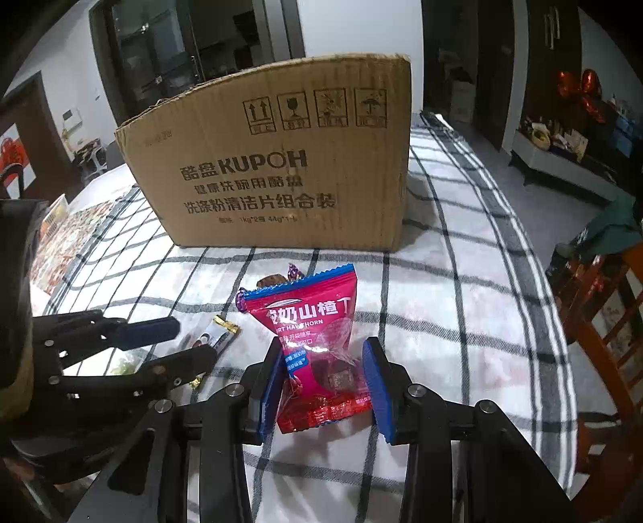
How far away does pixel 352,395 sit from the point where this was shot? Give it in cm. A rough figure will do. 11
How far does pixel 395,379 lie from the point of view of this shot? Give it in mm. 83
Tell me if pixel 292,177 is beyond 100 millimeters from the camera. Yes
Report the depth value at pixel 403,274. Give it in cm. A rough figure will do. 19
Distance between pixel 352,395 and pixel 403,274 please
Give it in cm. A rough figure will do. 11
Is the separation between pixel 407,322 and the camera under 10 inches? Yes
